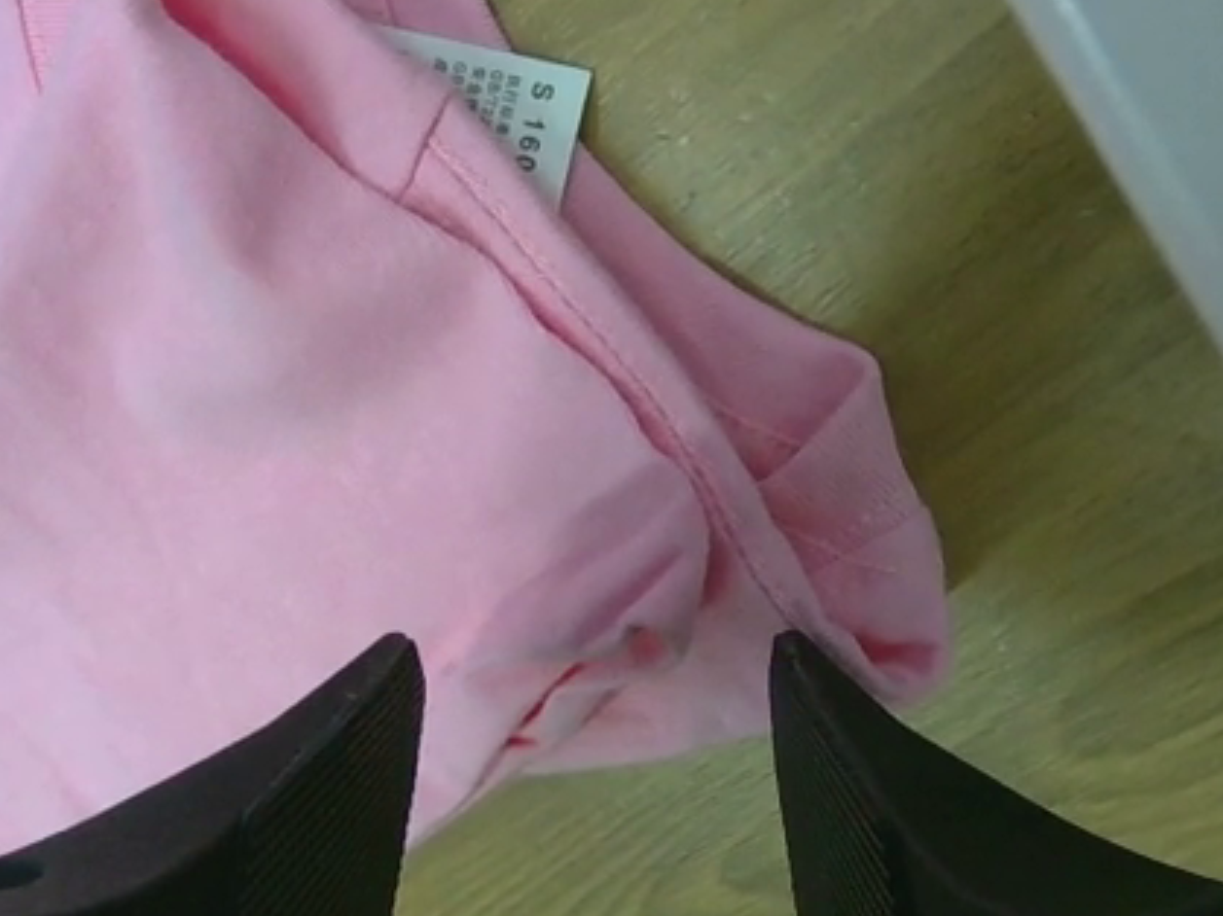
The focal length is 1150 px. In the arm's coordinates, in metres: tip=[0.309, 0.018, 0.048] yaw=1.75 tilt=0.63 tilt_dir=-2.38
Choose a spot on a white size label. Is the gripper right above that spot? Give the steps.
White size label: pixel (494, 112)
Where the gripper would land: (633, 612)
Error right in the picture ≈ -0.024 m
Error up in the picture ≈ 0.067 m
Picture right, in the arm's axes = (cos(yaw), sin(yaw)) = (cos(1.75), sin(1.75)) = (-0.178, 0.984)
Picture up, in the arm's axes = (-sin(yaw), cos(yaw)) = (-0.984, -0.178)
Move = error right · picture right + error up · picture up = -0.024 · (-0.178, 0.984) + 0.067 · (-0.984, -0.178) = (-0.062, -0.036) m
Target = tip + move = (0.309, 0.018) + (-0.062, -0.036) = (0.247, -0.018) m
Distance to move = √((-0.062)² + (-0.036)²) = 0.072 m
Lined up (within 0.02 m)? 0.072 ≥ 0.02, so no
